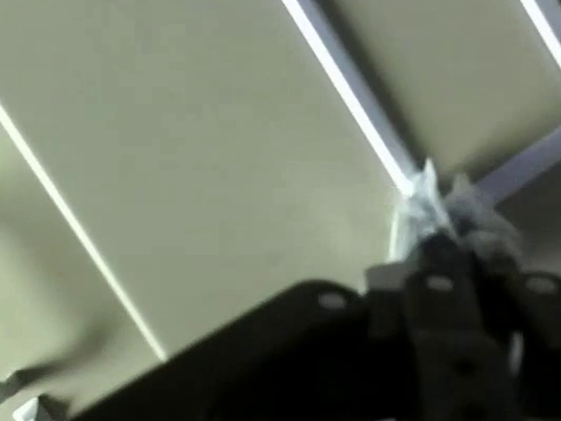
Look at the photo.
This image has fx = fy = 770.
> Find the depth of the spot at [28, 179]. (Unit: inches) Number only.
14.2
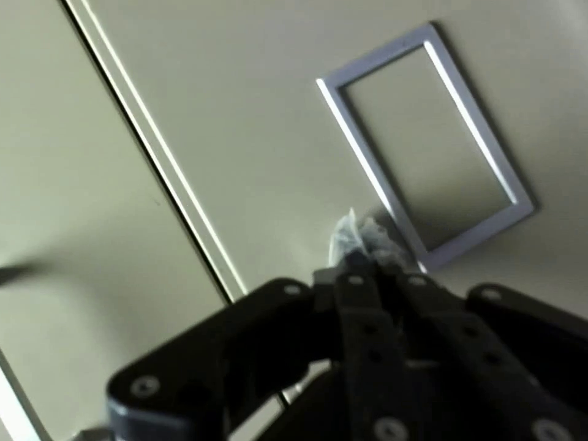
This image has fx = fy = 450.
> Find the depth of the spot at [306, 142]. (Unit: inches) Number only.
8.1
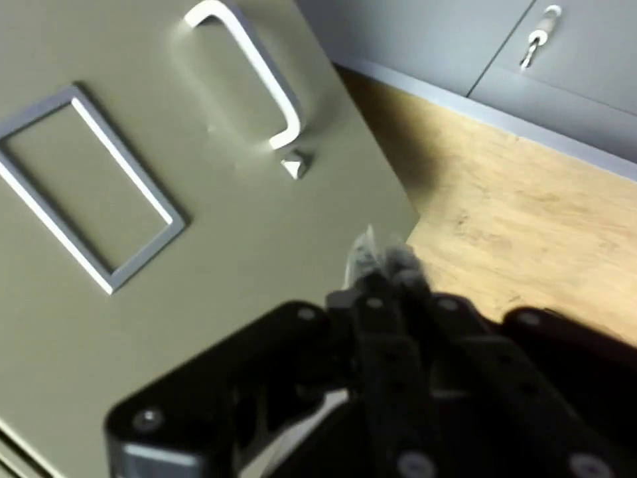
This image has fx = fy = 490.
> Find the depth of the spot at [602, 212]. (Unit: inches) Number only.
23.5
